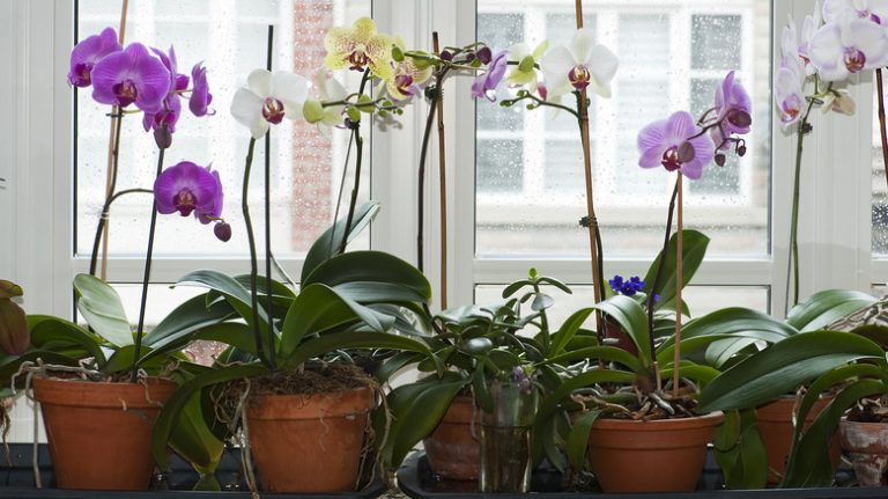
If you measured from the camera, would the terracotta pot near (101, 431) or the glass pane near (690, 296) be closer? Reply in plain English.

The terracotta pot is closer to the camera.

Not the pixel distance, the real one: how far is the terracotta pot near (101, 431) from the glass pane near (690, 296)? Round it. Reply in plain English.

3 ft or so.

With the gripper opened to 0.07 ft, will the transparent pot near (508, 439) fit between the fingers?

No.

